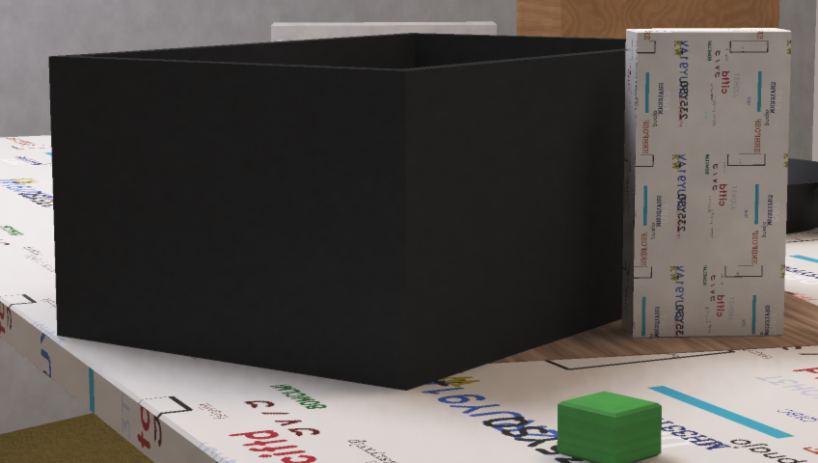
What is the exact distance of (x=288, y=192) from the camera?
1.037m

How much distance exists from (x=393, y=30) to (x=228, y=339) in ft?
8.143

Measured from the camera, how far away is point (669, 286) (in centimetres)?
113.8

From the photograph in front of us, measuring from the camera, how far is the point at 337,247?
102.3cm

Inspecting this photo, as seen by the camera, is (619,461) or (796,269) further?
(796,269)

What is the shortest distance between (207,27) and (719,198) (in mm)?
3173

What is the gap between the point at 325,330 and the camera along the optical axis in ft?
3.394

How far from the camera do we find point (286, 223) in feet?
3.415

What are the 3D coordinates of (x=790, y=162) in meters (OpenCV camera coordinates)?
(0.345, -0.062, 1.711)

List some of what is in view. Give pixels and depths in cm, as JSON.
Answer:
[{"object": "box", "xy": [705, 181], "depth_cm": 113.0}]

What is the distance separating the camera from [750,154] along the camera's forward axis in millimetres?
1130

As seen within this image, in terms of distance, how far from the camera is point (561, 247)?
1.132m

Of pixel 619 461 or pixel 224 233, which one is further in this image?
pixel 224 233

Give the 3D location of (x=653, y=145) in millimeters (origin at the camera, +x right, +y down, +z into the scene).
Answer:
(145, -51, 1125)

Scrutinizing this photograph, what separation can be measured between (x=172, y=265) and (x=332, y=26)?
8.040 ft

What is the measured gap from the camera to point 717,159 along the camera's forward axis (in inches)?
44.43

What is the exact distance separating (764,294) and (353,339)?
0.273 meters

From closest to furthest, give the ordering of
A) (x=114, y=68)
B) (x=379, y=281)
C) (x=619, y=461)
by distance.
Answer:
(x=619, y=461) → (x=379, y=281) → (x=114, y=68)
